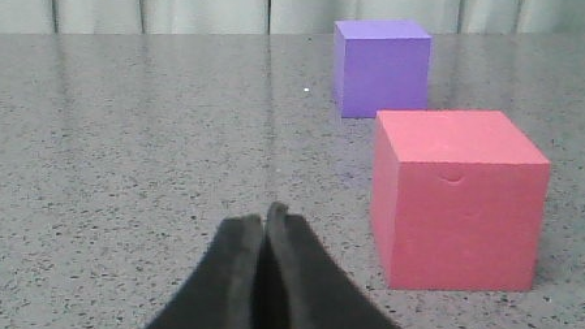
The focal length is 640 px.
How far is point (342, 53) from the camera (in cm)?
46.0
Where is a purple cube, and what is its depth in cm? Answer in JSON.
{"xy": [381, 73], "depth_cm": 45.2}
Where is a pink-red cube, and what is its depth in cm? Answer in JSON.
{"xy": [461, 178], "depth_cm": 25.1}
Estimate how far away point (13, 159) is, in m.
0.398
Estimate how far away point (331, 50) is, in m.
0.647
